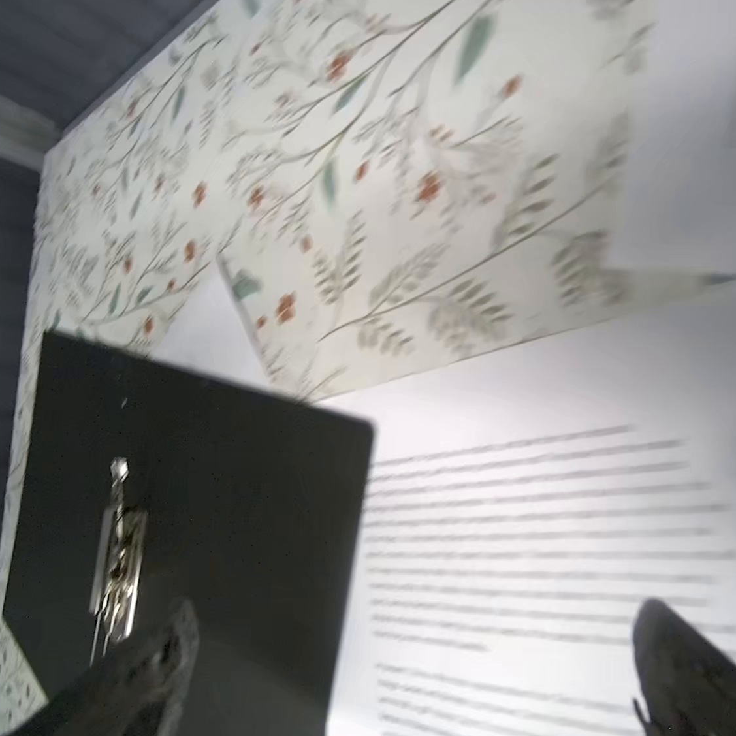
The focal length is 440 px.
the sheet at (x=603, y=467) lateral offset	Right: 66 mm
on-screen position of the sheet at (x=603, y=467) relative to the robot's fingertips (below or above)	Above
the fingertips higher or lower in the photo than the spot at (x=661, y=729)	Higher
